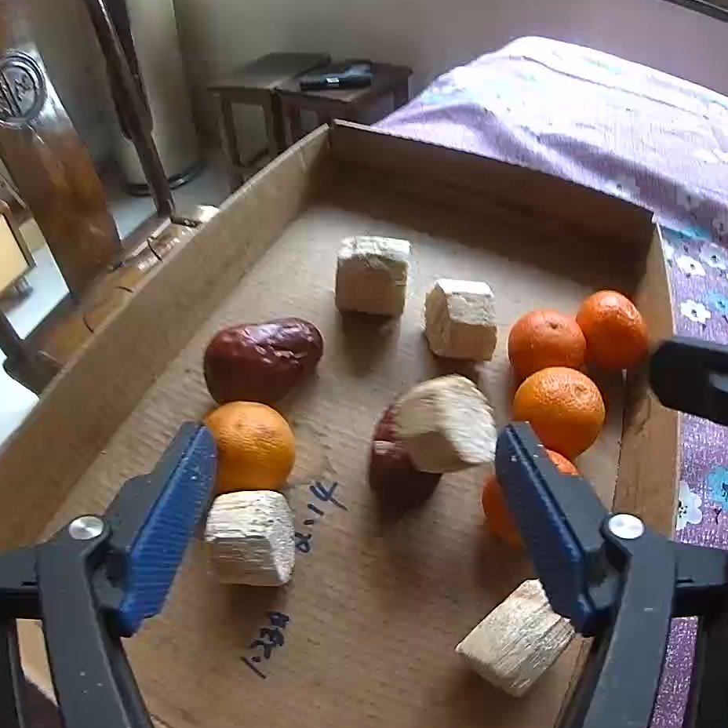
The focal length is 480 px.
Which is the far one, the pale block at pixel 512,648 or the orange at pixel 613,325? Answer in a sentence.
=> That would be the orange.
Between the chunk at pixel 373,265 and the shallow cardboard tray at pixel 368,697, what's closest to the camera? Answer in a sentence.
=> I'd say the shallow cardboard tray.
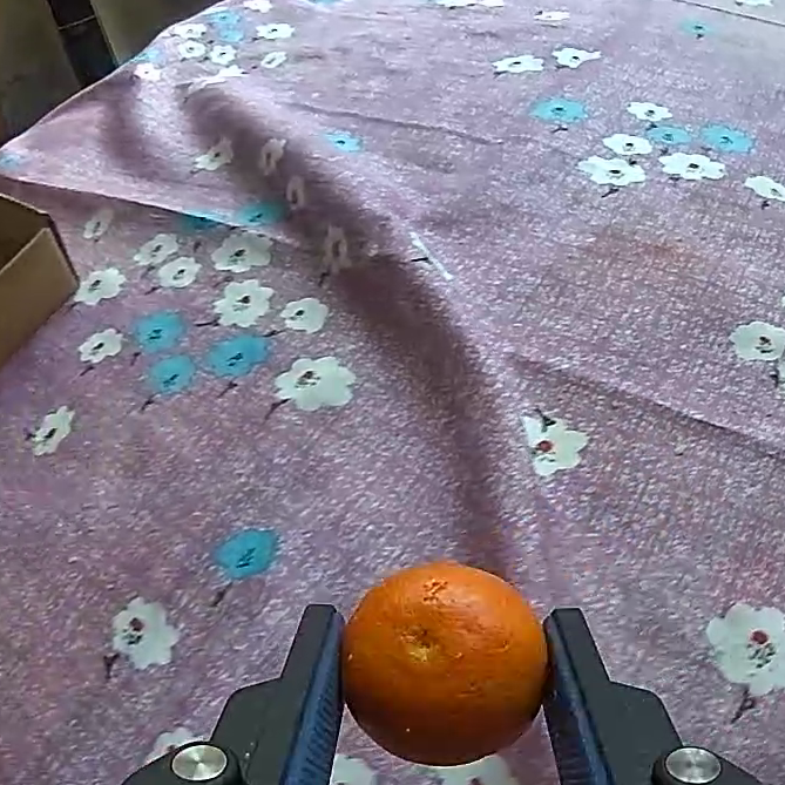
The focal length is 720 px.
Which is the far one, the orange at pixel 444,648 or the cloth at pixel 502,245? Answer in a sentence.
=> That would be the cloth.
